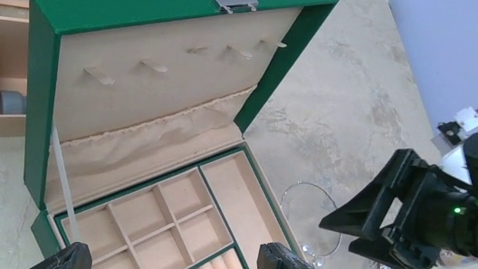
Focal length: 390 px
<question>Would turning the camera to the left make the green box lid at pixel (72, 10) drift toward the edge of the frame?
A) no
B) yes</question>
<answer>A) no</answer>
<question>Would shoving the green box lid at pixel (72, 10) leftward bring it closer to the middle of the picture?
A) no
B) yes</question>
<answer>A) no</answer>
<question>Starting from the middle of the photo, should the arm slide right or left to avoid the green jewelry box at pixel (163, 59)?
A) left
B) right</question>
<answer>B) right</answer>
